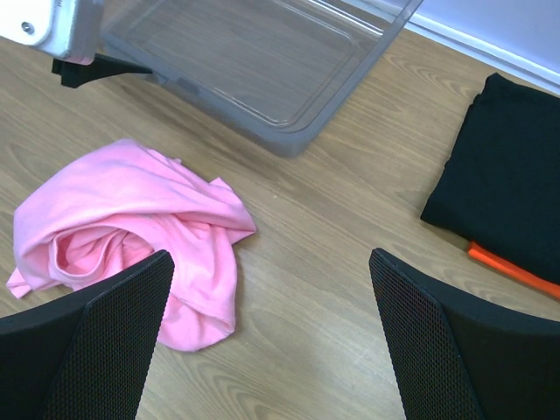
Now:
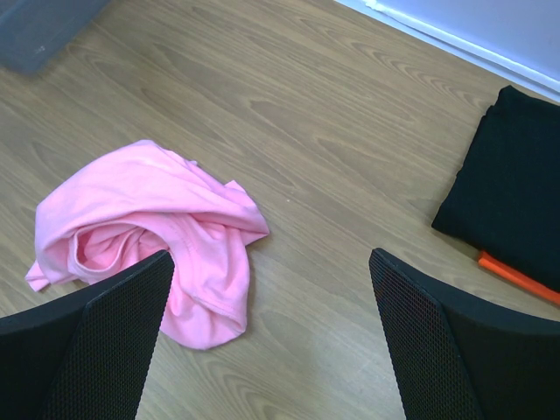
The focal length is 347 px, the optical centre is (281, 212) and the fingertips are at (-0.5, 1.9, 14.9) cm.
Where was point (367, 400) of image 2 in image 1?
[359, 396]
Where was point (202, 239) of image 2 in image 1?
[187, 239]
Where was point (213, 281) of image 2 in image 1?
[200, 282]
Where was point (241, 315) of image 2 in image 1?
[230, 315]
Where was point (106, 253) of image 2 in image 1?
[88, 257]
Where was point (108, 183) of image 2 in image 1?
[88, 185]
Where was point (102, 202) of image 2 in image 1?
[82, 205]
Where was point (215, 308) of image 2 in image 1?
[202, 309]
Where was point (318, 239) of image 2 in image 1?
[307, 235]
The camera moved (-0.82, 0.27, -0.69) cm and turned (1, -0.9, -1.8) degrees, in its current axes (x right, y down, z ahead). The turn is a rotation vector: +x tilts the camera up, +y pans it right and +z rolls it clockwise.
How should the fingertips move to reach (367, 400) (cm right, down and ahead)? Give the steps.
Match in image 1: (359, 396)
Lens distortion: small
Without the rotation = (359, 396) rotated by (-1, 0.9, 1.8) degrees = (360, 407)
Disparity in x = 360 - 367 = -7 px, too small to triangulate
Depth ~ 32.3 cm
Right of the camera ~ 8.0 cm
Down from the camera ~ 17.7 cm
Offset = (right, down, depth) - fingertips = (8.0, 17.7, 32.3) - (-0.5, 1.9, 14.9) = (8.5, 15.8, 17.4) cm
Is that point where the fingertips would close? no
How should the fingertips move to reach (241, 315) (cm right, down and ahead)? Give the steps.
Match in image 1: (230, 315)
Lens distortion: small
Without the rotation = (230, 315) rotated by (-1, 0.9, 1.8) degrees = (232, 320)
Disparity in x = 232 - 241 = -9 px, too small to triangulate
Depth ~ 32.5 cm
Right of the camera = (x - centre x) * depth / focal length = (241 - 281) * 32.5 / 347 = -3.7 cm
Down from the camera = (y - centre y) * depth / focal length = (315 - 212) * 32.5 / 347 = 9.6 cm
Offset = (right, down, depth) - fingertips = (-3.7, 9.6, 32.5) - (-0.5, 1.9, 14.9) = (-3.2, 7.7, 17.6) cm
Is that point where the fingertips would close? no
